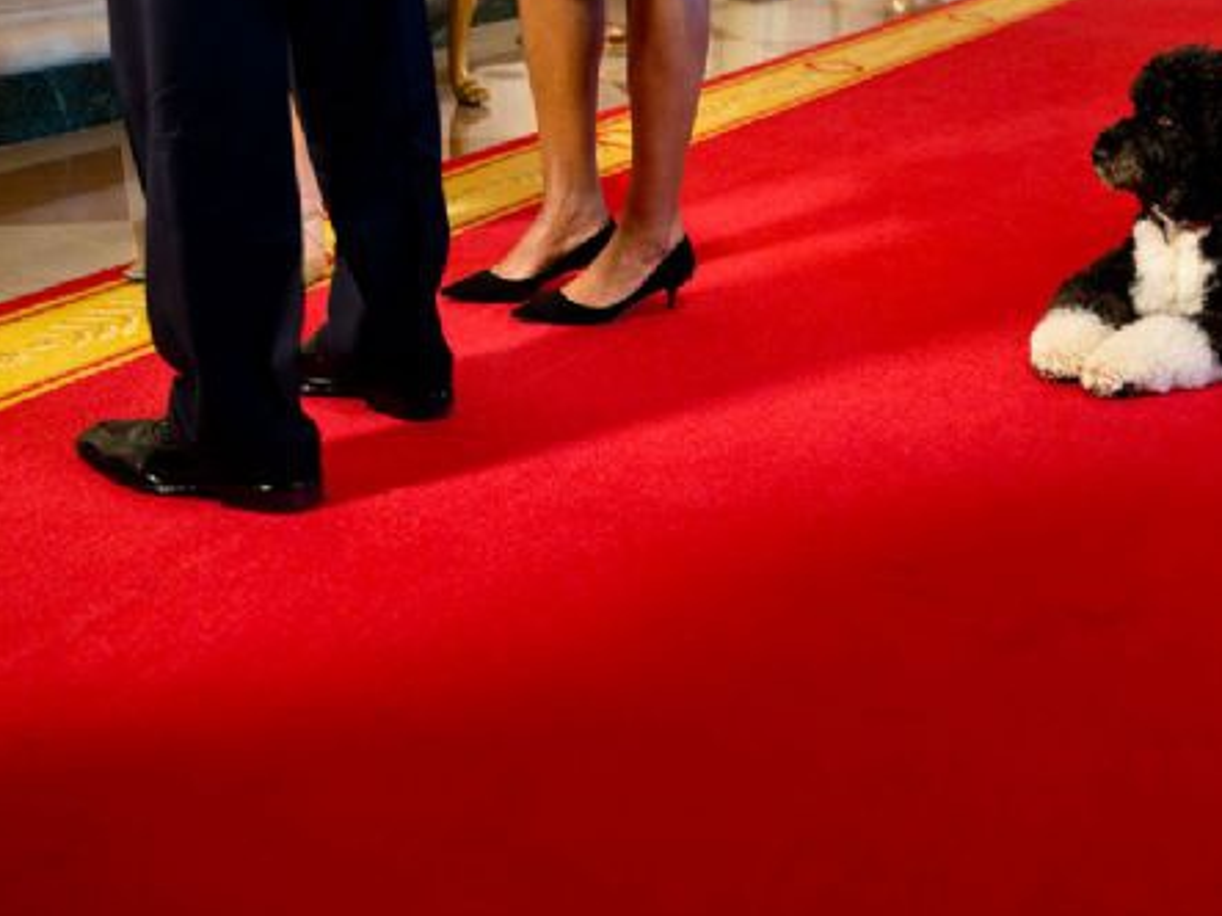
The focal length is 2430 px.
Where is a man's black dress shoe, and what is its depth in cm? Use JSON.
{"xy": [197, 470], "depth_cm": 266.9}
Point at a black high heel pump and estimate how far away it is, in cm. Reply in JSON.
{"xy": [605, 315], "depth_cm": 321.7}
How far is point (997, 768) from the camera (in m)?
2.33
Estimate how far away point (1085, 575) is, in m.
2.61
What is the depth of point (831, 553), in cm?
263.9
